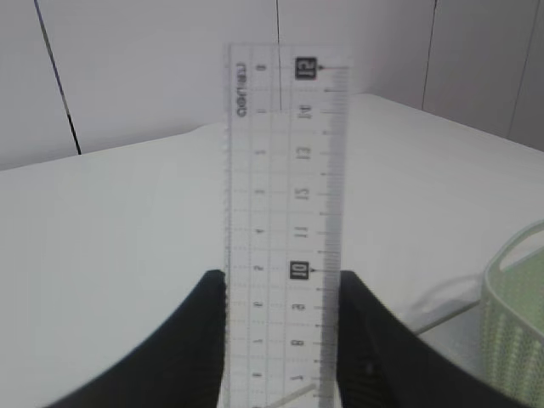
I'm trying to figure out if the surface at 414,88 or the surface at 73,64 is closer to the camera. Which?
surface at 73,64
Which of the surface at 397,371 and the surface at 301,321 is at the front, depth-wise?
surface at 397,371
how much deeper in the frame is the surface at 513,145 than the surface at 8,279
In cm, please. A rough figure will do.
23
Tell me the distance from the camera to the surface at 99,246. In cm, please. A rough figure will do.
47
